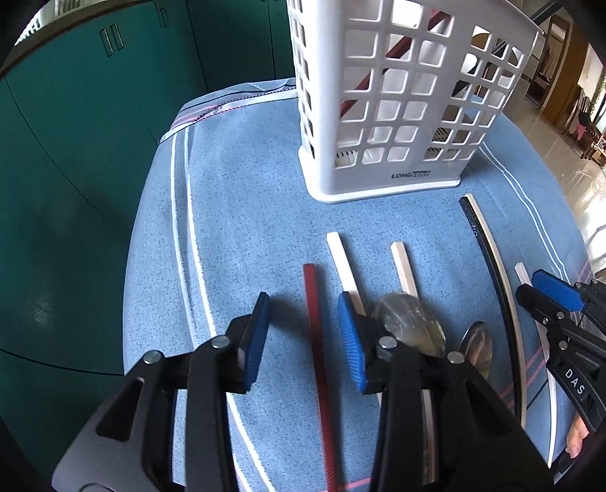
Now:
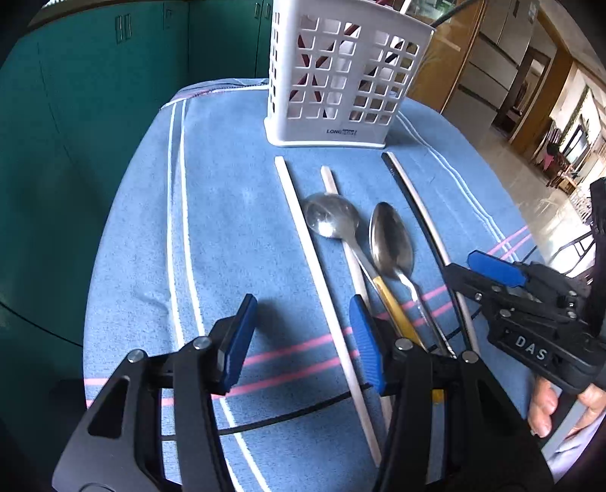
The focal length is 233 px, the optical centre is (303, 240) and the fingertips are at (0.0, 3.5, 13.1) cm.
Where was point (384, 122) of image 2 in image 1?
[465, 156]
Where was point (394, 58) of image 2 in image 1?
[493, 71]
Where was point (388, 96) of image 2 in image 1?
[477, 125]
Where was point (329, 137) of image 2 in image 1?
[395, 183]
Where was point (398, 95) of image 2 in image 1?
[489, 123]
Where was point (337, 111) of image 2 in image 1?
[408, 151]
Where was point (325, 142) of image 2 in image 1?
[389, 190]
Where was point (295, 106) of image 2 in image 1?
[347, 150]
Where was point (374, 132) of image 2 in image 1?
[451, 169]
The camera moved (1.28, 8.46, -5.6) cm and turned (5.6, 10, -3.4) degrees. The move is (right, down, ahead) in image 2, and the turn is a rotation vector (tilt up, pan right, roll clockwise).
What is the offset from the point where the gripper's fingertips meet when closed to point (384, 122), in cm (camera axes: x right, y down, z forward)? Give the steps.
In image 1: (465, 156)
Lens distortion: too large to triangulate
Estimated depth ≈ 21.7 cm
Right of the camera ≈ 8.7 cm
Down from the camera ≈ -12.7 cm
Offset = (right, down, depth) - fingertips = (8.7, -12.7, 21.7) - (0.0, 3.5, 13.1) = (8.7, -16.2, 8.6) cm
Between the fingers? no
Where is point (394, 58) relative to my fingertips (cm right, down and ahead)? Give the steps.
In image 1: (493, 71)
Lens distortion: too large to triangulate
Estimated depth ≈ 15.1 cm
Right of the camera ≈ 8.3 cm
Down from the camera ≈ -16.6 cm
Offset = (right, down, depth) - fingertips = (8.3, -16.6, 15.1) - (0.0, 3.5, 13.1) = (8.3, -20.1, 2.0) cm
Between the fingers? no
